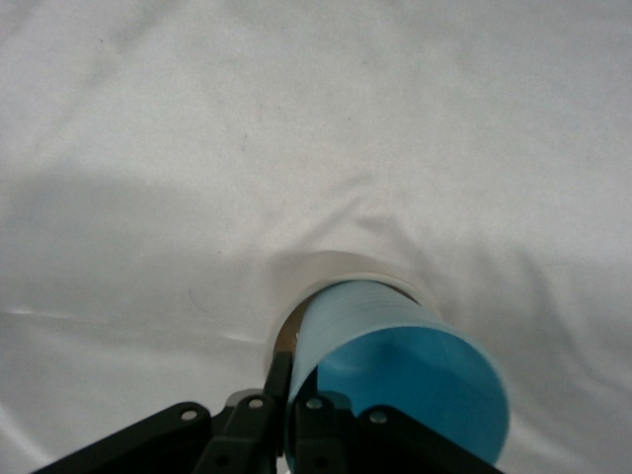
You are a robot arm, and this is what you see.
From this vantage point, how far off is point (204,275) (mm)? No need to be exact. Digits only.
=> 261
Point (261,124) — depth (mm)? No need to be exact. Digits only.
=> 249
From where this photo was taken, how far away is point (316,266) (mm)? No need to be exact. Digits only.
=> 266
